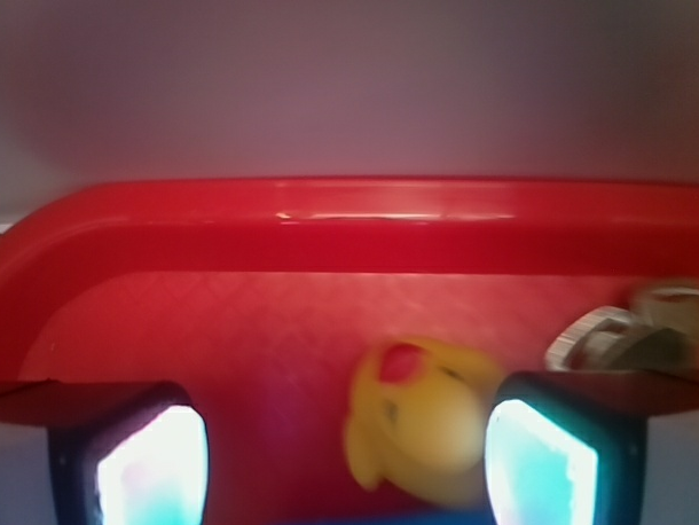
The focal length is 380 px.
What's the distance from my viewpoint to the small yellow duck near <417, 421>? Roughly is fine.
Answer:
85 millimetres.
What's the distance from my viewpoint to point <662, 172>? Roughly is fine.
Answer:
86 millimetres.
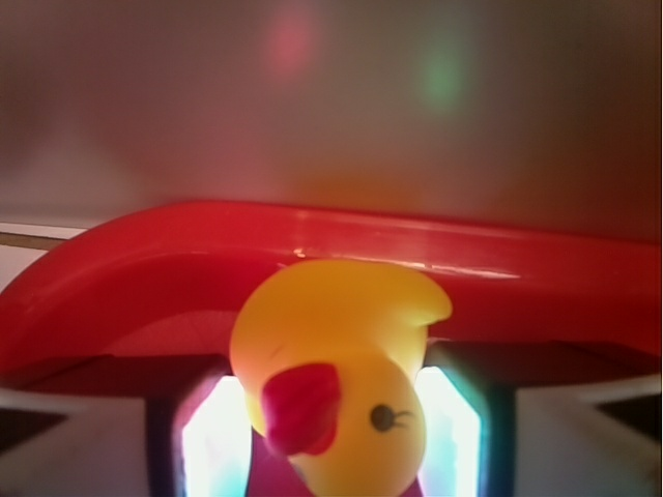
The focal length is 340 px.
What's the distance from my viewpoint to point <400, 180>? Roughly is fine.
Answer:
60 millimetres.
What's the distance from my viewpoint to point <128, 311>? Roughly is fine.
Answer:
75 millimetres.
